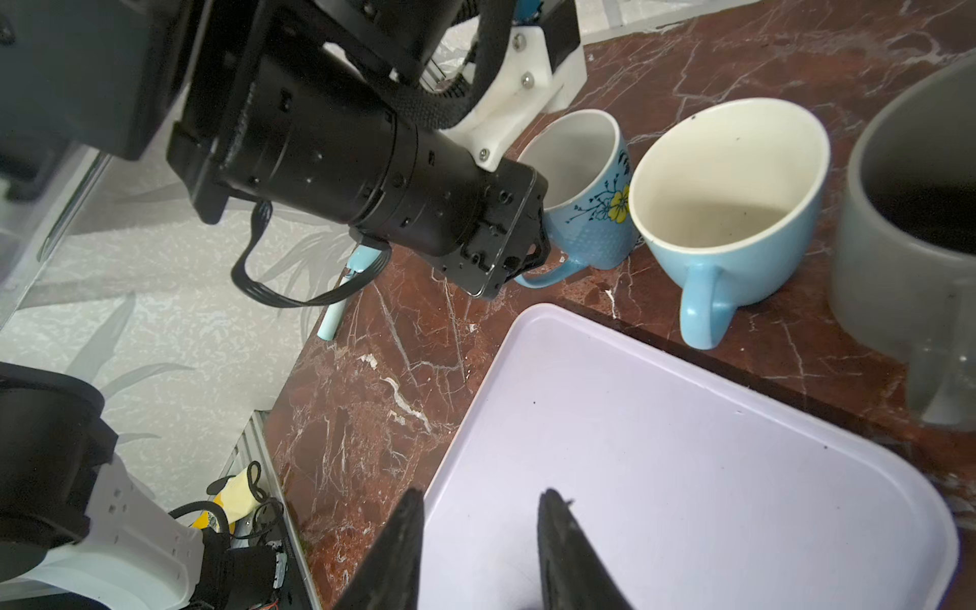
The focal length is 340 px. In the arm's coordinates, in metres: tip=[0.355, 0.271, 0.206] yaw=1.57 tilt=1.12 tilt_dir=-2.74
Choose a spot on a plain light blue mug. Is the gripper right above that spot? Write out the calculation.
Plain light blue mug: at (728, 201)
Spot straight below the gripper: (653, 507)
Gap right in the image ≈ 0.097 m
Gap up in the image ≈ 0.169 m
Image right, in the arm's axes = (cos(yaw), sin(yaw)) = (cos(1.57), sin(1.57)) = (0.001, 1.000)
Image up, in the arm's axes = (-sin(yaw), cos(yaw)) = (-1.000, 0.001)
Move = gap right × image right + gap up × image up = 0.097 × (0.001, 1.000) + 0.169 × (-1.000, 0.001) = (-0.169, 0.097) m
New position = tip + move = (0.355, 0.271) + (-0.169, 0.097) = (0.186, 0.368) m
Distance to move = √((-0.169)² + 0.097²) = 0.195 m
Lined up (within 0.02 m)? 0.195 ≥ 0.02, so no
